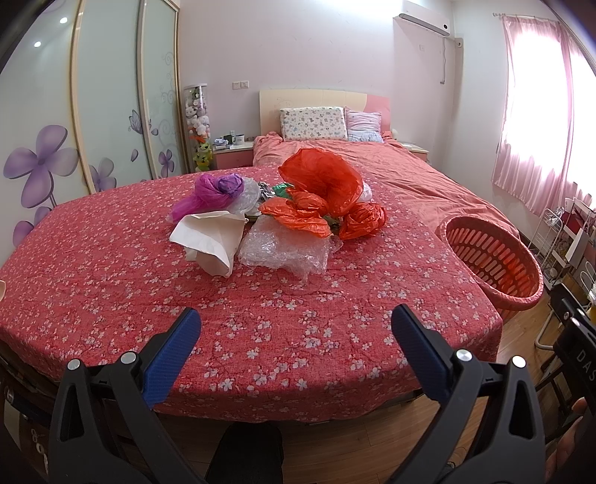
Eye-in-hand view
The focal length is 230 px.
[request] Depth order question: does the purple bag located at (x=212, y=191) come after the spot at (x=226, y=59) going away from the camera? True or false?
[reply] false
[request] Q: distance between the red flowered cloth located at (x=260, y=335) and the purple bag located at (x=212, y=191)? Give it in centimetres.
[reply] 21.9cm
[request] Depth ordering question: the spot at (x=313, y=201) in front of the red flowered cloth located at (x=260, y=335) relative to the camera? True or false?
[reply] false
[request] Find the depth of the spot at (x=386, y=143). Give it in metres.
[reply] 2.130m
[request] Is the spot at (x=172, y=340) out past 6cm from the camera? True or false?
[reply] true
